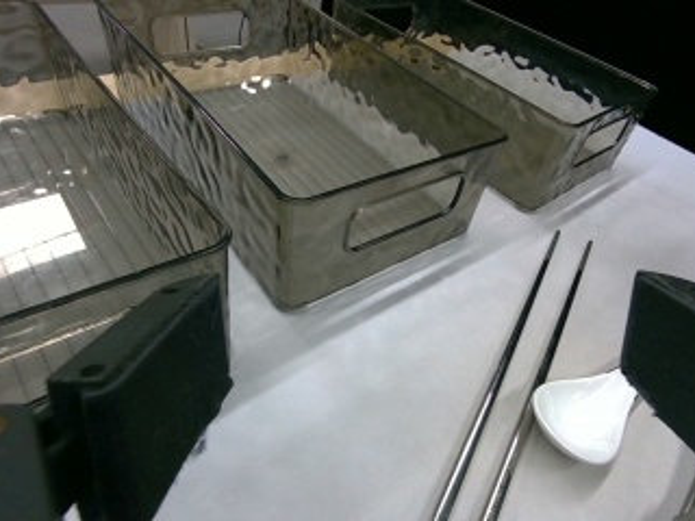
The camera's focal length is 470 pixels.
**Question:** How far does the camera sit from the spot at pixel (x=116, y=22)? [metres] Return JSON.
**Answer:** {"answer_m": 0.315}

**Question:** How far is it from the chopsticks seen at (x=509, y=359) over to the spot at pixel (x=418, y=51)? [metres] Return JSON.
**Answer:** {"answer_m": 0.255}

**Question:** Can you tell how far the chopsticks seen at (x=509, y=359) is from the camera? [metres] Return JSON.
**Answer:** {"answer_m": 0.250}

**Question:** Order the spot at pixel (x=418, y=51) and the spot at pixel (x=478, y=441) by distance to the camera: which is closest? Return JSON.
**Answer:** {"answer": "spot at pixel (x=478, y=441)"}

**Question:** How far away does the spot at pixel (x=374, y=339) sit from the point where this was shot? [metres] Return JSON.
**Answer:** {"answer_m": 0.251}

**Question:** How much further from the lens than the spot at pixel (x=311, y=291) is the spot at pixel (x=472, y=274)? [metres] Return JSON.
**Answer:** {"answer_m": 0.042}

